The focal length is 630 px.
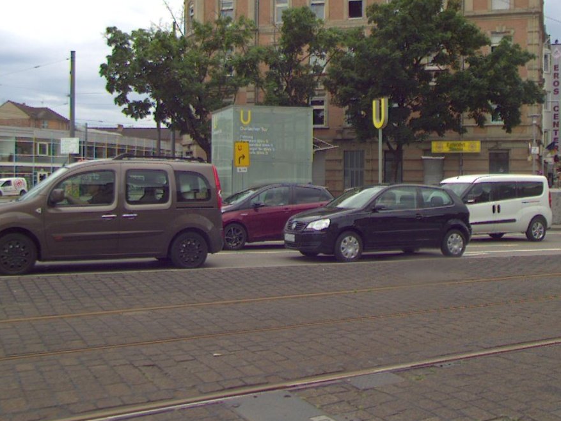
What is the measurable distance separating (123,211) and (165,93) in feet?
85.6

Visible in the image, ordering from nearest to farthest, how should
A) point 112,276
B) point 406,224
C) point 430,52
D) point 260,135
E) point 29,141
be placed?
point 112,276 < point 406,224 < point 260,135 < point 430,52 < point 29,141

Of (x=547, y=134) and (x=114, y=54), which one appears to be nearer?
(x=114, y=54)

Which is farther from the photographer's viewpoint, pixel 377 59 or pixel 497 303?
pixel 377 59

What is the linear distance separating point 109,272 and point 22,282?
123 cm

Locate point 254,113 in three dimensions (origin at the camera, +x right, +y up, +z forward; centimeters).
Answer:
(-102, 360, 2414)

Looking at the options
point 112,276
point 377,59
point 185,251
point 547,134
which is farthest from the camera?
point 547,134

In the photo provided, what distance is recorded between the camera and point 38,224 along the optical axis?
9279 millimetres

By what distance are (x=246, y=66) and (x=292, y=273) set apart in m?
26.6

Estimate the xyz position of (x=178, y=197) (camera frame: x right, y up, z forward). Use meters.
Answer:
(-1.66, 0.21, 10.22)

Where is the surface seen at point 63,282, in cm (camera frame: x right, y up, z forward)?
(-279, -88, 803)

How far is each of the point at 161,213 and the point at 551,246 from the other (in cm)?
933

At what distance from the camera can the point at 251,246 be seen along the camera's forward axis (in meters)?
13.5

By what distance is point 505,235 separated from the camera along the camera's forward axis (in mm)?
18159

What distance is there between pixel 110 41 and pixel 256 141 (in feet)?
55.8

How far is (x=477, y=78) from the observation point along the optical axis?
30.7m

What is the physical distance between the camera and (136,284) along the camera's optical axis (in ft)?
26.3

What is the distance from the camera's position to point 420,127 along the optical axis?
41645 mm

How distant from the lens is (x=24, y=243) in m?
9.23

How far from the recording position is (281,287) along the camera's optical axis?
326 inches

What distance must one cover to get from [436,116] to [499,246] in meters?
19.7

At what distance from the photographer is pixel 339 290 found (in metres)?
8.18

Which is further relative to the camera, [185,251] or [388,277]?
[185,251]
